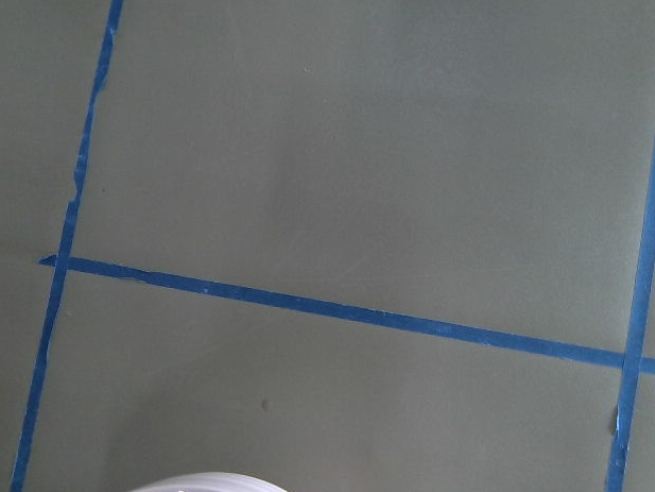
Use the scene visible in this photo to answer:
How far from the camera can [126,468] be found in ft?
1.146

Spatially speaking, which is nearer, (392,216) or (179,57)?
(392,216)

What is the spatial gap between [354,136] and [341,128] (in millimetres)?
11

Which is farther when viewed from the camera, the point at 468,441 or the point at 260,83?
the point at 260,83

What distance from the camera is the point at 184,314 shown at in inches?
13.90

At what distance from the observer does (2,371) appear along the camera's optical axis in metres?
0.366

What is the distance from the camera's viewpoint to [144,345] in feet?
1.164

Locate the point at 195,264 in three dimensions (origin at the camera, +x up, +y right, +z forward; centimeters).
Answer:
(-1.3, -9.5, 35.5)

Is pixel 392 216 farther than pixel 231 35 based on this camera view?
No

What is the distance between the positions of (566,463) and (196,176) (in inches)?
12.50

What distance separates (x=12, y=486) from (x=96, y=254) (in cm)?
18.0

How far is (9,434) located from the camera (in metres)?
0.362

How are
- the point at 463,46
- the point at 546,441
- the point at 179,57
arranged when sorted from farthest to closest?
the point at 179,57
the point at 463,46
the point at 546,441

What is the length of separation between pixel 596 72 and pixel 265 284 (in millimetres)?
269

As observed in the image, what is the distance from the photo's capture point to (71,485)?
35.3cm

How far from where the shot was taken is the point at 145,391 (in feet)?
1.155

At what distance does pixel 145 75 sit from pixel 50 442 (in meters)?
0.279

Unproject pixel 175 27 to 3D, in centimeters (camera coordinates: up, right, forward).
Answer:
(16.5, -11.4, 37.1)

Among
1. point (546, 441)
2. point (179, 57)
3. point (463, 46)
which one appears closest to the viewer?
point (546, 441)

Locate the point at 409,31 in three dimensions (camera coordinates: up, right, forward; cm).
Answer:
(15.2, 5.8, 34.9)

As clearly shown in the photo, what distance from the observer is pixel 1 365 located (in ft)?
1.203

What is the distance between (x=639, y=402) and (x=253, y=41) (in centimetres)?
36.1

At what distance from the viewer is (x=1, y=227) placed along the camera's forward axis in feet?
1.232
